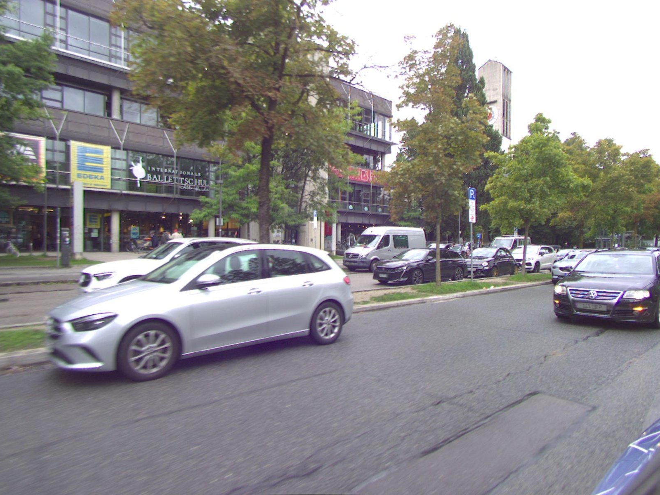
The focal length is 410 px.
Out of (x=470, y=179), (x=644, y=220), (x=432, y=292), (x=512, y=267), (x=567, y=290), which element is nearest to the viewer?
(x=567, y=290)

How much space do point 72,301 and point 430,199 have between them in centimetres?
1089

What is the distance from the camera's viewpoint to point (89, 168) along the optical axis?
2725 centimetres

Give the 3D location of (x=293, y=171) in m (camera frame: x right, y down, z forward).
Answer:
(-2.60, -5.18, 28.98)

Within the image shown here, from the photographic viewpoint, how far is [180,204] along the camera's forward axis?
3250 cm

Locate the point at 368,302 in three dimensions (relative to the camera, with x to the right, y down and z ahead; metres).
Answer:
(0.96, 1.34, 10.41)

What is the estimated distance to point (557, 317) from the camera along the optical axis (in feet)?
28.5

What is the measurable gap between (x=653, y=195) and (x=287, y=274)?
34449mm

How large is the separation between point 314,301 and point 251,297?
108 centimetres

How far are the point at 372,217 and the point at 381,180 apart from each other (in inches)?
1414

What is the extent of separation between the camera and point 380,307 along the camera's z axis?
10296mm

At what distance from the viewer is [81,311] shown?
438 cm

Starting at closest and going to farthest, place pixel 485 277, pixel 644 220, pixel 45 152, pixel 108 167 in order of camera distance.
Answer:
pixel 485 277, pixel 45 152, pixel 108 167, pixel 644 220

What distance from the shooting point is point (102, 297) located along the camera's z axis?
468cm

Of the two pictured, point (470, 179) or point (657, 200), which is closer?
point (657, 200)

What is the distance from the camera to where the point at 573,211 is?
72.6ft

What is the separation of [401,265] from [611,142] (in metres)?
15.2

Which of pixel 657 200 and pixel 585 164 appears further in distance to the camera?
pixel 657 200

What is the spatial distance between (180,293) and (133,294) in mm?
523

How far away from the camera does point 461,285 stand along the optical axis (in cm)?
1447

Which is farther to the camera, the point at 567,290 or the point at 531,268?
the point at 531,268

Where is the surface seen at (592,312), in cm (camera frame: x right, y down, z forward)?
(496, 119, 795)

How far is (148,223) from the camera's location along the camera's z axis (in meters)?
41.0
